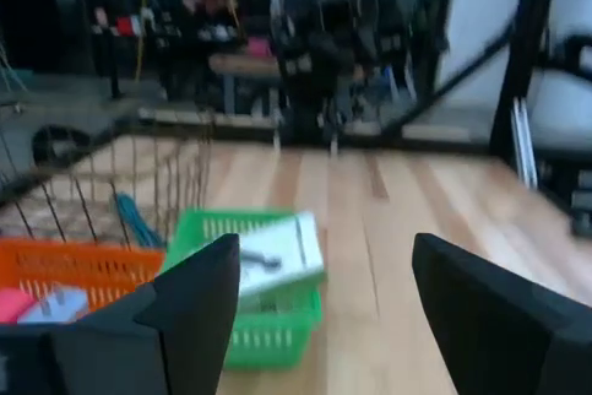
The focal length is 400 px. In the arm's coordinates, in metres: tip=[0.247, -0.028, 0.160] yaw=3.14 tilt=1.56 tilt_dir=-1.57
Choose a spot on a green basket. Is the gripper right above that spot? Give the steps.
Green basket: pixel (271, 334)
Going straight down, the gripper lands: below the image
Gap right in the image ≈ -0.017 m
Gap up in the image ≈ 0.109 m
Image right, in the arm's axes = (cos(yaw), sin(yaw)) = (cos(3.14), sin(3.14)) = (-1.000, 0.002)
Image up, in the arm's axes = (-sin(yaw), cos(yaw)) = (-0.002, -1.000)
Move = gap right · image right + gap up · image up = -0.017 · (-1.000, 0.002) + 0.109 · (-0.002, -1.000) = (0.017, -0.109) m
Goal = tip + move = (0.247, -0.028) + (0.017, -0.109) = (0.264, -0.137) m
Length of the move = √(0.017² + (-0.109)²) = 0.110 m
Lined up (within 0.02 m)? 0.110 ≥ 0.02, so no
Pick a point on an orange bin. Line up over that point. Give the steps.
Orange bin: pixel (31, 265)
Going straight down, the gripper lands: below the image
Gap right in the image ≈ -0.215 m
Gap up in the image ≈ 0.178 m
Image right, in the arm's axes = (cos(yaw), sin(yaw)) = (cos(3.14), sin(3.14)) = (-1.000, 0.002)
Image up, in the arm's axes = (-sin(yaw), cos(yaw)) = (-0.002, -1.000)
Move = gap right · image right + gap up · image up = -0.215 · (-1.000, 0.002) + 0.178 · (-0.002, -1.000) = (0.215, -0.178) m
Goal = tip + move = (0.247, -0.028) + (0.215, -0.178) = (0.462, -0.206) m
Length of the move = √(0.215² + (-0.178)²) = 0.279 m
Lined up to begin with (within 0.02 m)? 0.279 ≥ 0.02, so no
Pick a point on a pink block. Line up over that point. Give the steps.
Pink block: pixel (6, 303)
Going straight down, the gripper lands: below the image
Gap right in the image ≈ -0.207 m
Gap up in the image ≈ 0.136 m
Image right, in the arm's axes = (cos(yaw), sin(yaw)) = (cos(3.14), sin(3.14)) = (-1.000, 0.002)
Image up, in the arm's axes = (-sin(yaw), cos(yaw)) = (-0.002, -1.000)
Move = gap right · image right + gap up · image up = -0.207 · (-1.000, 0.002) + 0.136 · (-0.002, -1.000) = (0.207, -0.136) m
Goal = tip + move = (0.247, -0.028) + (0.207, -0.136) = (0.454, -0.164) m
Length of the move = √(0.207² + (-0.136)²) = 0.248 m
Lined up to begin with (within 0.02 m)? 0.248 ≥ 0.02, so no
